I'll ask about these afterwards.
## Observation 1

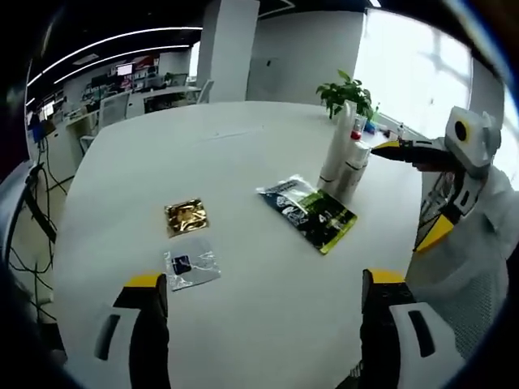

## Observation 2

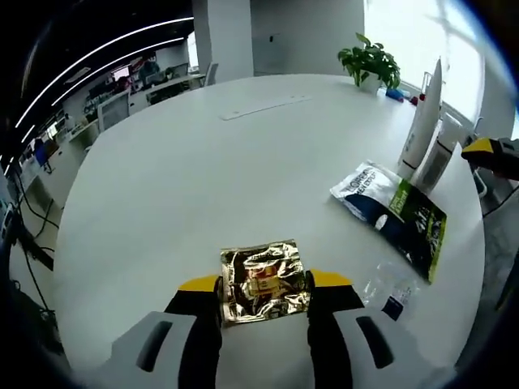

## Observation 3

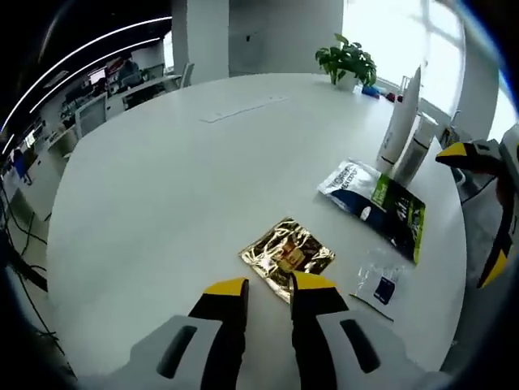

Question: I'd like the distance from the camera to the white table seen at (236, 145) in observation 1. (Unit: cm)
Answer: 46.1 cm

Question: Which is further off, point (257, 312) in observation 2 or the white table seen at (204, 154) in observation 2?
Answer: the white table seen at (204, 154) in observation 2

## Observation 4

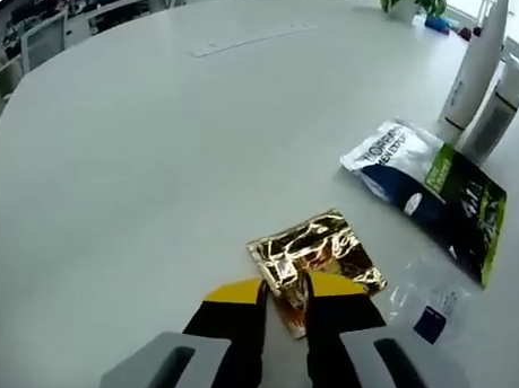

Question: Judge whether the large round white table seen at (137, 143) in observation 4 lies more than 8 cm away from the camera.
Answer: yep

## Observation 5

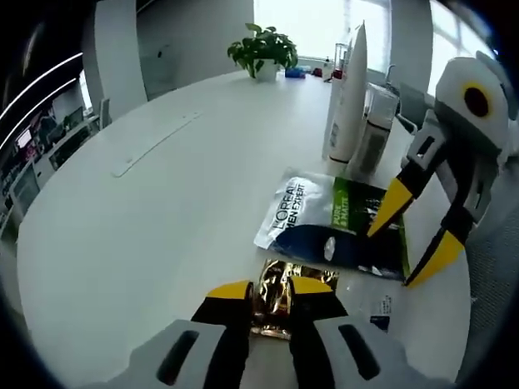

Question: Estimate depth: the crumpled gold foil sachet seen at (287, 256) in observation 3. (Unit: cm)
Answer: 14.5 cm

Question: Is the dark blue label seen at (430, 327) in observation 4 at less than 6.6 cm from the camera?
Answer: nope

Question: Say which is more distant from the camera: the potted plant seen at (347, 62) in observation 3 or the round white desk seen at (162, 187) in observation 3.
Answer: the potted plant

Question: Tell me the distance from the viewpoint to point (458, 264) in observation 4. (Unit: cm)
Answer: 12.3 cm

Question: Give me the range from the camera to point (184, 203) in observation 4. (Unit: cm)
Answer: 16.3 cm

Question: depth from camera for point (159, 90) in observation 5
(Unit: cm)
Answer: 245.2 cm

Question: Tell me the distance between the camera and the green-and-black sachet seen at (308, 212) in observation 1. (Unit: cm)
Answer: 28.1 cm

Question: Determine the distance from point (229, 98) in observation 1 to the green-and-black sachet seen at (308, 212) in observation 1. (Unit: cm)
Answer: 303.0 cm

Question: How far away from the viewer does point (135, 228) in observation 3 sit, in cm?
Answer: 15.6 cm

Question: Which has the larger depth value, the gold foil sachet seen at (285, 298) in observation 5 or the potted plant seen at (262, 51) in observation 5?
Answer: the potted plant

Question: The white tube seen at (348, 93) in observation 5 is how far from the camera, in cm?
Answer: 12.9 cm

